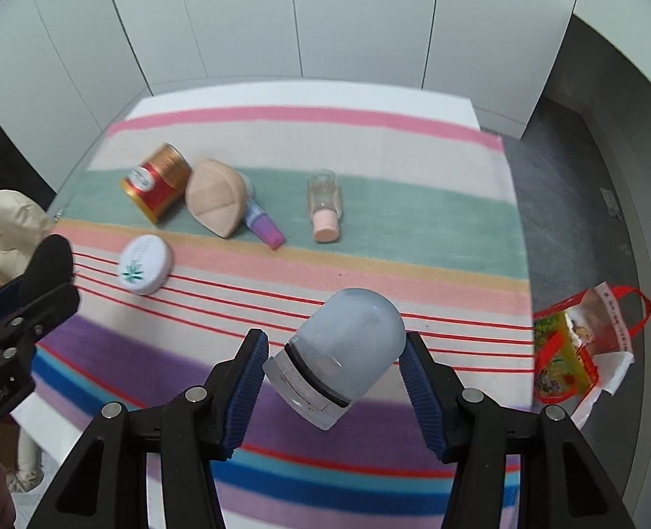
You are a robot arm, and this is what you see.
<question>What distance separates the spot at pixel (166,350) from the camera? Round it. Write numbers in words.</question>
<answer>eight inches</answer>
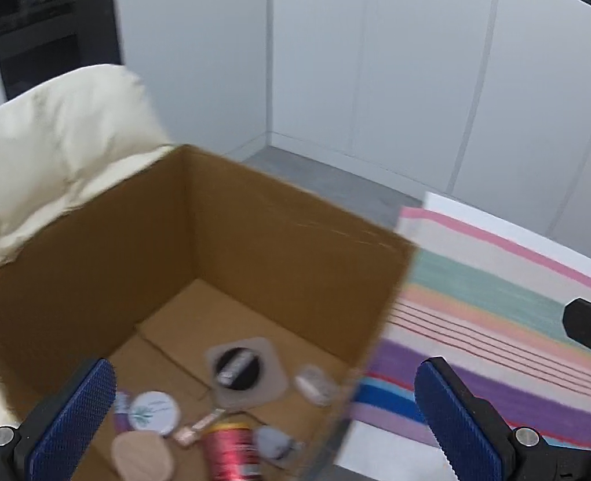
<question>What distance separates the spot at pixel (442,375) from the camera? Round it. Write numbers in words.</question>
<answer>four inches</answer>
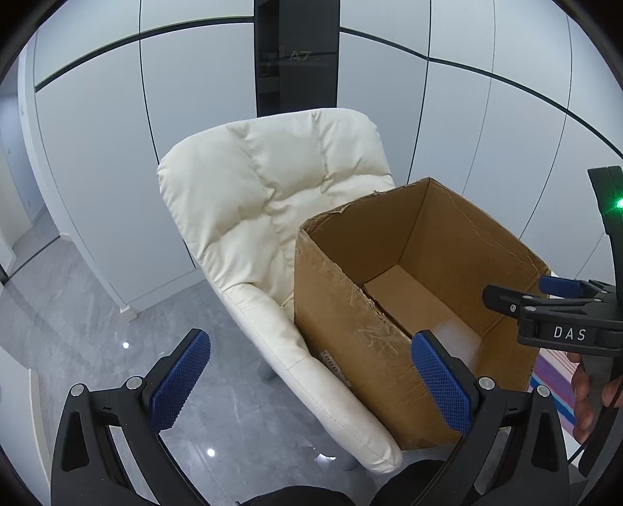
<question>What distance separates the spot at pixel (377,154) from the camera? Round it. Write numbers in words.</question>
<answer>twenty inches</answer>
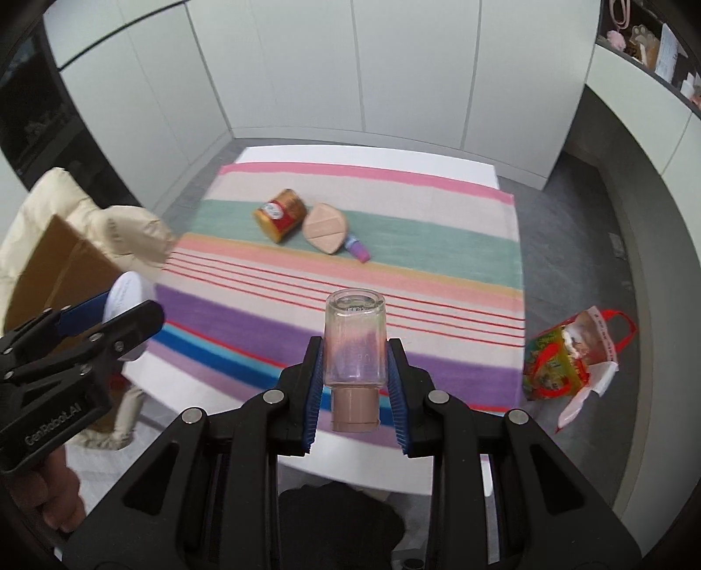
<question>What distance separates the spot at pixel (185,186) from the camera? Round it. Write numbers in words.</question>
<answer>fifty inches</answer>
